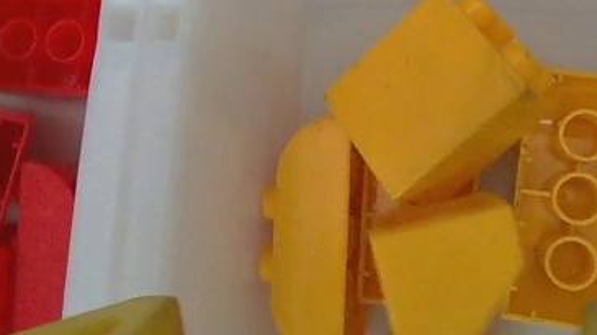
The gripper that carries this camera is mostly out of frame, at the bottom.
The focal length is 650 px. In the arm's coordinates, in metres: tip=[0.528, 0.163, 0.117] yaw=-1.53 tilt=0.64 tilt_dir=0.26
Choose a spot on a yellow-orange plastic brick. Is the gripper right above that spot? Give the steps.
Yellow-orange plastic brick: at (450, 255)
Going straight down, the gripper lands at: (415, 289)
Error right in the image ≈ 0.007 m
Error up in the image ≈ 0.007 m
Image right, in the arm's axes = (cos(yaw), sin(yaw)) = (cos(-1.53), sin(-1.53)) = (0.041, -0.999)
Image up, in the arm's axes = (-sin(yaw), cos(yaw)) = (0.999, 0.041)
Move = error right · image right + error up · image up = 0.007 · (0.041, -0.999) + 0.007 · (0.999, 0.041) = (0.007, -0.007) m
Target = tip + move = (0.528, 0.163) + (0.007, -0.007) = (0.535, 0.156) m
Length of the move = √(0.007² + (-0.007)²) = 0.010 m
Lined up (within 0.02 m)? 0.010 < 0.02, so yes
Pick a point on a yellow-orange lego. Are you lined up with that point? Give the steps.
Yellow-orange lego: at (313, 203)
Going straight down, the gripper lands at: (415, 289)
Error right in the image ≈ -0.026 m
Error up in the image ≈ 0.018 m
Image right, in the arm's axes = (cos(yaw), sin(yaw)) = (cos(-1.53), sin(-1.53)) = (0.041, -0.999)
Image up, in the arm's axes = (-sin(yaw), cos(yaw)) = (0.999, 0.041)
Move = error right · image right + error up · image up = -0.026 · (0.041, -0.999) + 0.018 · (0.999, 0.041) = (0.017, 0.027) m
Target = tip + move = (0.528, 0.163) + (0.017, 0.027) = (0.545, 0.190) m
Length of the move = √(0.017² + 0.027²) = 0.032 m
Lined up (within 0.02 m)? 0.032 ≥ 0.02, so no
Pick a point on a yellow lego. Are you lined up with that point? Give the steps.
Yellow lego: at (447, 92)
Going straight down, the gripper lands at: (415, 289)
Error right in the image ≈ 0.008 m
Error up in the image ≈ 0.042 m
Image right, in the arm's axes = (cos(yaw), sin(yaw)) = (cos(-1.53), sin(-1.53)) = (0.041, -0.999)
Image up, in the arm's axes = (-sin(yaw), cos(yaw)) = (0.999, 0.041)
Move = error right · image right + error up · image up = 0.008 · (0.041, -0.999) + 0.042 · (0.999, 0.041) = (0.042, -0.006) m
Target = tip + move = (0.528, 0.163) + (0.042, -0.006) = (0.570, 0.157) m
Length of the move = √(0.042² + (-0.006)²) = 0.042 m
Lined up (within 0.02 m)? 0.042 ≥ 0.02, so no
